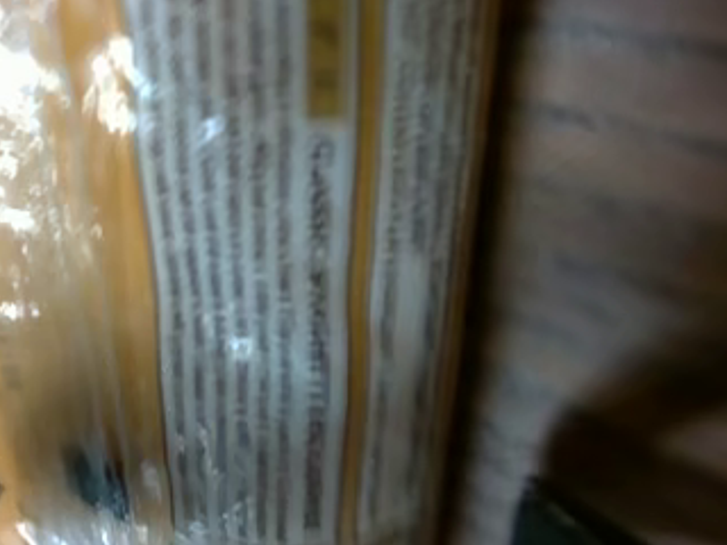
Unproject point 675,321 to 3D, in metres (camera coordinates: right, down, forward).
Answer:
(0.035, 0.005, 0.092)

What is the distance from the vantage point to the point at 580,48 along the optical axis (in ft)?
0.276

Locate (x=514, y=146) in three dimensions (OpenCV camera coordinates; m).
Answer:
(0.017, -0.015, 0.091)

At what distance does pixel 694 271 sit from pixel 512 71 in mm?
30

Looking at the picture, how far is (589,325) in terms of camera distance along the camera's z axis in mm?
96

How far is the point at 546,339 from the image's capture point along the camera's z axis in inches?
3.89

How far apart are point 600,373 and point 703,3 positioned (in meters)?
0.044

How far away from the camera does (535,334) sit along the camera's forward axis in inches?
3.90

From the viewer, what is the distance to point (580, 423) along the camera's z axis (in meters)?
0.101

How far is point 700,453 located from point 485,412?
26 mm

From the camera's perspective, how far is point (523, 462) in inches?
4.21

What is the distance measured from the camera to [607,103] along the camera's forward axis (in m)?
0.085

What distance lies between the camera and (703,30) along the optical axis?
79 mm

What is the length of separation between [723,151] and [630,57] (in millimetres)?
14

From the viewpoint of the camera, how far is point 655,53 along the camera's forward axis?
82mm

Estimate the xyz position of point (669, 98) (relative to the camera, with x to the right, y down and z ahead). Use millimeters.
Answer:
(32, -18, 83)
